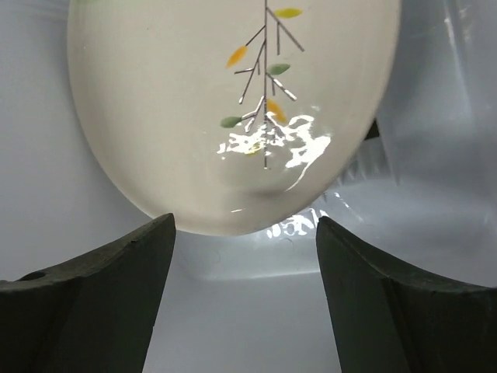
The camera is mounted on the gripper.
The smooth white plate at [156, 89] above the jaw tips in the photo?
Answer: Yes.
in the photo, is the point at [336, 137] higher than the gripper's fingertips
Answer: Yes.
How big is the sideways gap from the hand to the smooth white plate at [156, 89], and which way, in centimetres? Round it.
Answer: My estimate is 6 cm left.
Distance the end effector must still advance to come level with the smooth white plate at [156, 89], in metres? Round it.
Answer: About 0.09 m.
